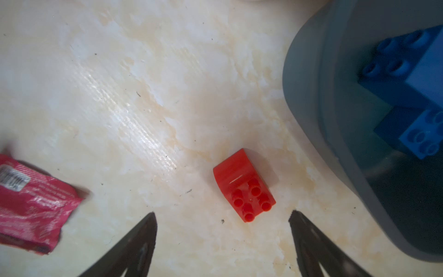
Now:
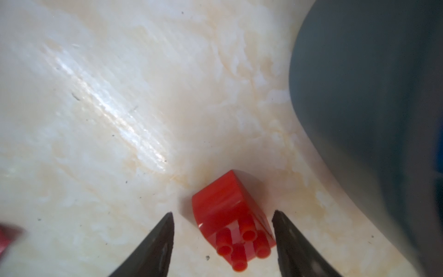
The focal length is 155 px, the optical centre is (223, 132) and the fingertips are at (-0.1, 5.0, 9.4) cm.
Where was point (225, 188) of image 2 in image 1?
[237, 161]
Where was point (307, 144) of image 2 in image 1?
[298, 129]
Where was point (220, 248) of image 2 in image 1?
[235, 200]
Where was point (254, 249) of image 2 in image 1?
[259, 204]
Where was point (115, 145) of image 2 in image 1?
[162, 128]
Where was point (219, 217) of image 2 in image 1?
[234, 180]
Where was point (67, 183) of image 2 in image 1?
[124, 156]
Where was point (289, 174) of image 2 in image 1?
[285, 153]
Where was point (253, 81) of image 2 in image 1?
[258, 83]
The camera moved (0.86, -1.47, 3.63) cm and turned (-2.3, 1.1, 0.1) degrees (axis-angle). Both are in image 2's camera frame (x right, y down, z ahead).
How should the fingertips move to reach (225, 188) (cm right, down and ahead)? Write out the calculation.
In image 1: (237, 161)
Lens distortion: small
Without the rotation = (237, 161) rotated by (2.3, -1.1, -0.1) degrees = (234, 155)
Shift in y = 155 − 188 = -33 px
Pixels from centre = 155 − 132 = 23 px
Depth = (focal length × move down − pixels from centre × move ahead) / shift = (155 × (-1.47) − 23 × 3.63) / (-33) = (-227.85 − 83.49) / (-33) = -311.34 / (-33) = 9.4 cm
Right of the camera ≈ 0.1 cm
Down from the camera ≈ 3.2 cm
From the fingertips = (right, down, depth) − fingertips = (0.1, 3.2, 9.4) − (-0.1, 5.0, 9.4) = (0.2, -1.8, 0.0) cm
Between the fingers? maybe
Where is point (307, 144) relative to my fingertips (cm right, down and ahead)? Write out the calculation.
In image 1: (298, 129)
Lens distortion: small
Without the rotation = (298, 129) rotated by (2.3, -1.1, -0.1) degrees = (294, 123)
Shift in y = 123 − 144 = -21 px
Pixels from centre = 123 − 132 = -9 px
Depth = (focal length × move down − pixels from centre × move ahead) / shift = (155 × (-1.47) − (-9) × 3.63) / (-21) = (-227.85 − (-32.67)) / (-21) = -195.18 / (-21) = 9.3 cm
Right of the camera = (x − centre x) × depth / focal length = (307 − 223) × 9.3 / 155 = 5.0 cm
Down from the camera = (y − centre y) × depth / focal length = (144 − 132) × 9.3 / 155 = 0.7 cm
From the fingertips = (right, down, depth) − fingertips = (5.0, 0.7, 9.3) − (-0.1, 5.0, 9.4) = (5.1, -4.3, -0.1) cm
Between the fingers? no
